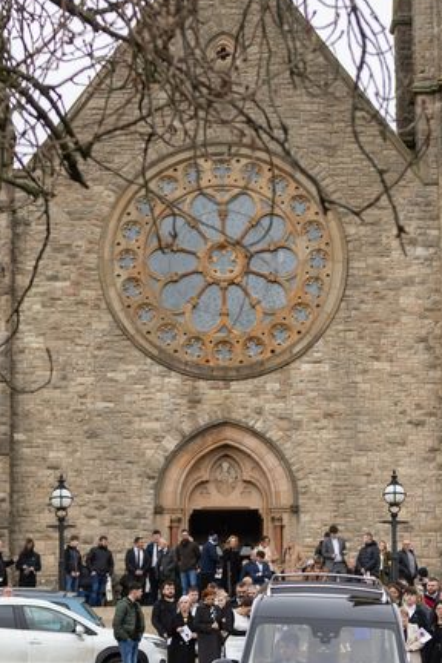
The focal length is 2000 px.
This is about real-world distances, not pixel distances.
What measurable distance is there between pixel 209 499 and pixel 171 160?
670 cm

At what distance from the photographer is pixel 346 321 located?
38.8 metres

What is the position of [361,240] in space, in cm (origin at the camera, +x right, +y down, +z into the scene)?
(275, -179, 3914)

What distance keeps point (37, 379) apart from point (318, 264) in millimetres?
5974

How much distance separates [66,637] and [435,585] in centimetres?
590

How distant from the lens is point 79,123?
38.6m

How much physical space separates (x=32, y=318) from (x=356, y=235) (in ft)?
21.4

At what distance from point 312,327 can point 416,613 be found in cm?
1264

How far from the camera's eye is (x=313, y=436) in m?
38.2

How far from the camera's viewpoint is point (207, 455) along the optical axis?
38.7m

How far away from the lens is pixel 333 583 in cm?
1905

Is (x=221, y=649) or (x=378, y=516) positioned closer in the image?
(x=221, y=649)

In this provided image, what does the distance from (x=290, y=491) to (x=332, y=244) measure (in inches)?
196

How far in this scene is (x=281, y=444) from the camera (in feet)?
126

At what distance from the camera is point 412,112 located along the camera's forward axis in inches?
1667

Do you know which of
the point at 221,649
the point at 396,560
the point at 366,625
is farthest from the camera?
the point at 396,560

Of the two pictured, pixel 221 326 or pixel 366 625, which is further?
pixel 221 326

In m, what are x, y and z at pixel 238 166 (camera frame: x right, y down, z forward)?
(0.35, -3.27, 39.71)

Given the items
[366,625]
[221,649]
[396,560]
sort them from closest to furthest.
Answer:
[366,625] → [221,649] → [396,560]

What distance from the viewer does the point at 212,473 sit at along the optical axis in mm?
38735

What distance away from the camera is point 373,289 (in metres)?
38.9

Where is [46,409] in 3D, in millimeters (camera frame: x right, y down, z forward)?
(-3311, 1474, 38087)

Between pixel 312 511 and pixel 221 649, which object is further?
pixel 312 511
